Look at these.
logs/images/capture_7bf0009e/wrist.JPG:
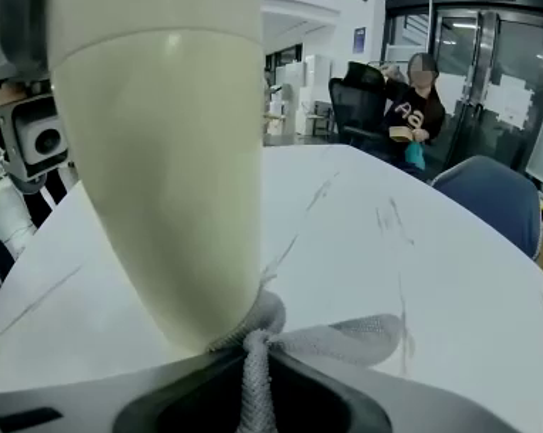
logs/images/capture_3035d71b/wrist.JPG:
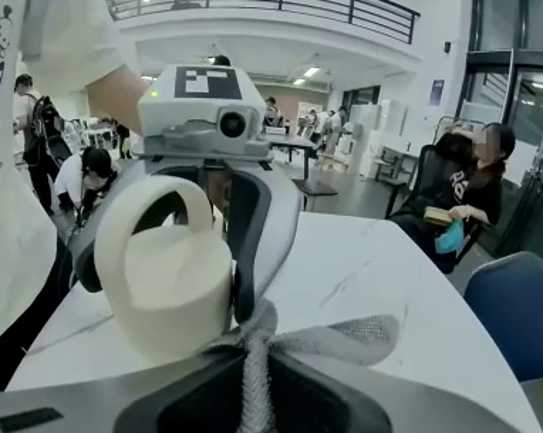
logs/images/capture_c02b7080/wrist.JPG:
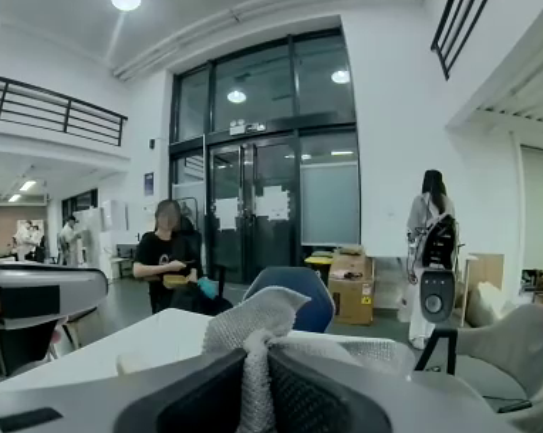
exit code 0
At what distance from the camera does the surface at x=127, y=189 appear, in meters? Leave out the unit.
3.944
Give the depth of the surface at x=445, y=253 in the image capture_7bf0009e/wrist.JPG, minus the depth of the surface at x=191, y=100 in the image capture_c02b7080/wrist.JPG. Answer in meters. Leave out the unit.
-3.787
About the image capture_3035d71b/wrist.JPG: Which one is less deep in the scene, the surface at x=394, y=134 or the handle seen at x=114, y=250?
handle seen at x=114, y=250
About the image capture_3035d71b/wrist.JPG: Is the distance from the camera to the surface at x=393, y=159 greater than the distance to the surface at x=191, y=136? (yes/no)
Yes
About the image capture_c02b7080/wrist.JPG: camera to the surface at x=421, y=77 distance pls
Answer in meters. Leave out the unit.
2.399
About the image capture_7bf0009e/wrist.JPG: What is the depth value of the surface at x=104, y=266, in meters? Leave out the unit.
0.175
